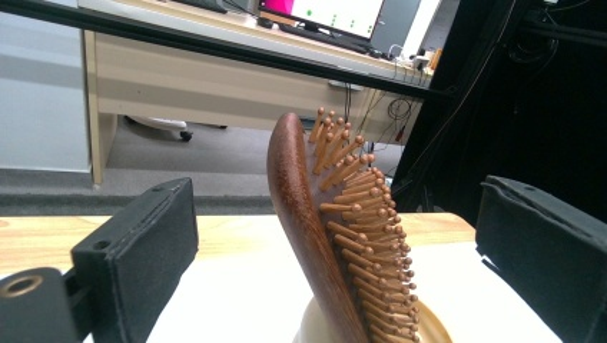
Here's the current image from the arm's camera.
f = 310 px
[INFO] the brush at x=304, y=215 camera depth (mm): 93
[INFO] the brush at x=304, y=215 ↔ the surface at x=518, y=162 distance (mm): 1468
[INFO] the surface at x=45, y=110 farther than the surface at x=559, y=266 by (mm): 997
